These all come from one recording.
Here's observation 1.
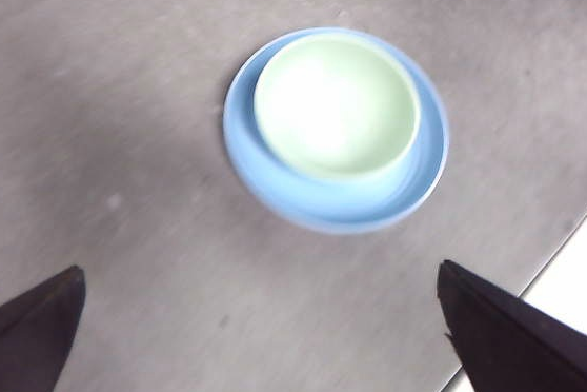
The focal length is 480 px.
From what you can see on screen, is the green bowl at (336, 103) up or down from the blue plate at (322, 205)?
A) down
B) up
B) up
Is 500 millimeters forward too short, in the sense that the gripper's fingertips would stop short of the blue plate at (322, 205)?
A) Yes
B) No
B) No
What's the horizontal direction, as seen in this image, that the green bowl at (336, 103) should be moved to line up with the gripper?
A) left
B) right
A) left
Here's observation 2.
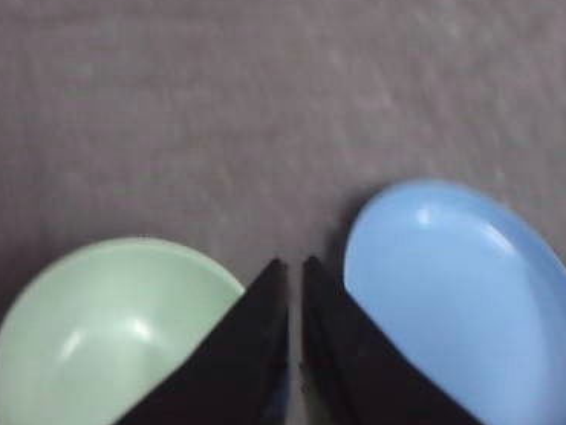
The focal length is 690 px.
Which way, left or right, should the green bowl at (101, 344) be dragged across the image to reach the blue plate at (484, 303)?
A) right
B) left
A) right
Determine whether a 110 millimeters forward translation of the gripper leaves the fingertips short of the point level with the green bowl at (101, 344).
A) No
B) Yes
B) Yes
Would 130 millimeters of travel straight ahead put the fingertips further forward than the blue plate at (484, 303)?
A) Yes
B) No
B) No
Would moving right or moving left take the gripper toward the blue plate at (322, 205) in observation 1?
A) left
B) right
B) right
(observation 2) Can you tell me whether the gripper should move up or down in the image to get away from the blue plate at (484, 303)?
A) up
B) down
A) up
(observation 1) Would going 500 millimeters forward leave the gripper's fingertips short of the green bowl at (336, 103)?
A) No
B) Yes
A) No
